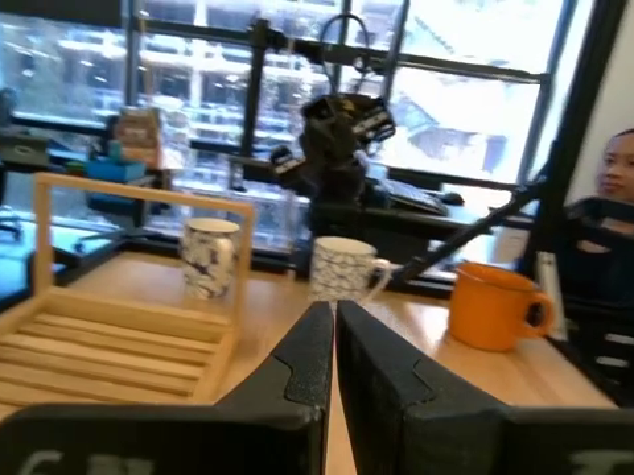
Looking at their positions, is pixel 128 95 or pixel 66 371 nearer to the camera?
pixel 66 371

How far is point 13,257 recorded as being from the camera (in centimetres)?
274.1

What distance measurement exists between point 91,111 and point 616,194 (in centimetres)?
319.2

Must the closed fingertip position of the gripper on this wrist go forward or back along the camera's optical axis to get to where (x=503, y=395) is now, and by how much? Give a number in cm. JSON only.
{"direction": "forward", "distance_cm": 39.1}

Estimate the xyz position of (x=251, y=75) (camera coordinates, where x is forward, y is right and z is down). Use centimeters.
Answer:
(129.8, -20.1, -49.4)

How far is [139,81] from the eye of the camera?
119.12 inches

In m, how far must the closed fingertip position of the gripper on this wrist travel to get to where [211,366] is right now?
0.36

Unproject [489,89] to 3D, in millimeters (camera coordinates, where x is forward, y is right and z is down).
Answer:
(3373, 1321, -1143)

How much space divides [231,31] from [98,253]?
277.3 cm

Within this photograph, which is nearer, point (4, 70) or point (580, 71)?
point (580, 71)

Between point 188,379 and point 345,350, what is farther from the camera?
point 188,379

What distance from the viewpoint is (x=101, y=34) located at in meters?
2.93

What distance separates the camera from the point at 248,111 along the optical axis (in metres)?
1.32

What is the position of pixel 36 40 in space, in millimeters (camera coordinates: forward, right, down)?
(2887, -1983, -1396)

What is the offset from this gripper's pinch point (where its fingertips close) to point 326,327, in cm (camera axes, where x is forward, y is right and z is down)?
(-2.2, -0.1, -0.2)

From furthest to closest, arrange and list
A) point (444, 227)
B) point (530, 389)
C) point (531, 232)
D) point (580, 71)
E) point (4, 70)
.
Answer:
point (4, 70), point (444, 227), point (531, 232), point (580, 71), point (530, 389)

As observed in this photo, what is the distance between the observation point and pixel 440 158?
11.464ft

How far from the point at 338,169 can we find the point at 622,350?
0.62 meters

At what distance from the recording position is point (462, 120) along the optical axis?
342.7 cm

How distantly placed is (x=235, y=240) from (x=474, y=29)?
10.916ft

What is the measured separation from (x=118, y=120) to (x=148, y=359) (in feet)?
7.06

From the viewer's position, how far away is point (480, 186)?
3.57 meters

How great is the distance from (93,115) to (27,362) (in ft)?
10.34

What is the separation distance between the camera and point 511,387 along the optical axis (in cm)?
52.2

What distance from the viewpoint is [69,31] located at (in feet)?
9.51

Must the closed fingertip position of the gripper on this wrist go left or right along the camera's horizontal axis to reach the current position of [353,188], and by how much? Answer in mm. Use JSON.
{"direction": "right", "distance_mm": 52}

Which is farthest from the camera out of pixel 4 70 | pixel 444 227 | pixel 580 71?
pixel 4 70
